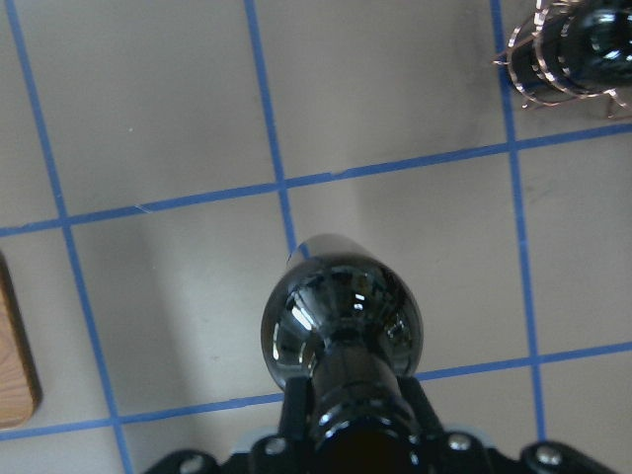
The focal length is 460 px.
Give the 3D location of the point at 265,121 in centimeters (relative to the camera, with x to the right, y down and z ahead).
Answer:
(-5.6, -12.1, 48.4)

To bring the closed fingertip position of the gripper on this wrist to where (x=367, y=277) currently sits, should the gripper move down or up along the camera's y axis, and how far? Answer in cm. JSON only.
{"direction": "up", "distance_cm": 4.0}

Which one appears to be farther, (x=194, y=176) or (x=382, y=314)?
(x=194, y=176)

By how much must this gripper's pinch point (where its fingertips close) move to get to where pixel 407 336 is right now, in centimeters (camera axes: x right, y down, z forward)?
(2.6, -1.5, 3.5)

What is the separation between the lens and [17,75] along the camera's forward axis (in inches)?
18.99

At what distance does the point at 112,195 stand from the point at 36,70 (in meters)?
0.15

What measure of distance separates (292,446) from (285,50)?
17.15 inches

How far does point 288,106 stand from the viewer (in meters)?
0.48

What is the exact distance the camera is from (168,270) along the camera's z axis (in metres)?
0.51

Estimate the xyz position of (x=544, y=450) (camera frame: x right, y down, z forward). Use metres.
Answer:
(0.052, 0.049, 0.106)

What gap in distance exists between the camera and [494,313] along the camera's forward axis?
51.0cm

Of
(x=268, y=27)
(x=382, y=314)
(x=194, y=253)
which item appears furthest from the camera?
(x=194, y=253)

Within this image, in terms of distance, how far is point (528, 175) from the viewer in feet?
1.59

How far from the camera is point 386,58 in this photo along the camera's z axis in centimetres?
47.1

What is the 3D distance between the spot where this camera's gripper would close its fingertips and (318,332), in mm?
32

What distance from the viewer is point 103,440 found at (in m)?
0.55

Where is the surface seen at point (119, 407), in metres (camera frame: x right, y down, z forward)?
(-0.233, 0.200, 0.540)

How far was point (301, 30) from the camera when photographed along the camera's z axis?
1.537ft

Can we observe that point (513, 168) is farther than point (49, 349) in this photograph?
No

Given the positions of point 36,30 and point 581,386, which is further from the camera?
point 581,386

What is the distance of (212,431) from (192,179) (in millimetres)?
295

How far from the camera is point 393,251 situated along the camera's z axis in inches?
19.75

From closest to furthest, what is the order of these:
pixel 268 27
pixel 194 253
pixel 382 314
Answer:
pixel 382 314 → pixel 268 27 → pixel 194 253

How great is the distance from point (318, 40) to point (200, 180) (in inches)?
7.48

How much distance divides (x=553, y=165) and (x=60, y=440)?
0.65 metres

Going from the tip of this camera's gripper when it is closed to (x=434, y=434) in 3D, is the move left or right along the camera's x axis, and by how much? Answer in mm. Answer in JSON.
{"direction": "right", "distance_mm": 18}

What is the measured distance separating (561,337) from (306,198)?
324 millimetres
